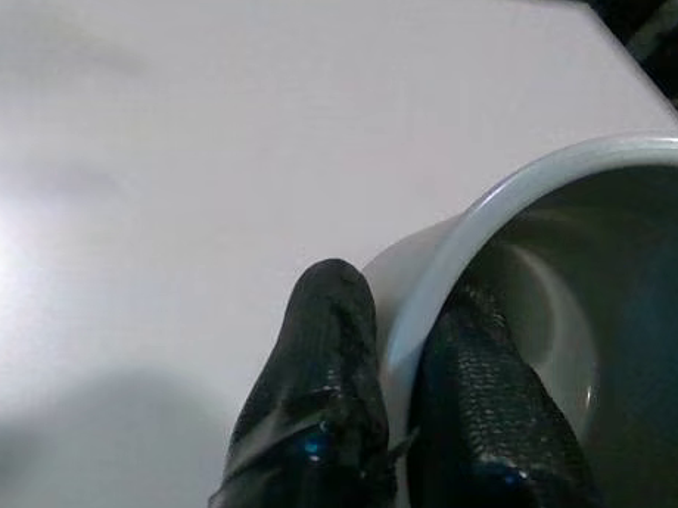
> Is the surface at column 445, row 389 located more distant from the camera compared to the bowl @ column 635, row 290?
no
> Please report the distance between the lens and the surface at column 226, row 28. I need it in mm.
362 mm
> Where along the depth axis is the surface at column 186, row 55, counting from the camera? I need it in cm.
33.7 cm
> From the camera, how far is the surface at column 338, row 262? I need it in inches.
3.4 in
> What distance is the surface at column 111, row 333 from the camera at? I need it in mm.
231 mm
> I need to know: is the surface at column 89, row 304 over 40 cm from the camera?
no
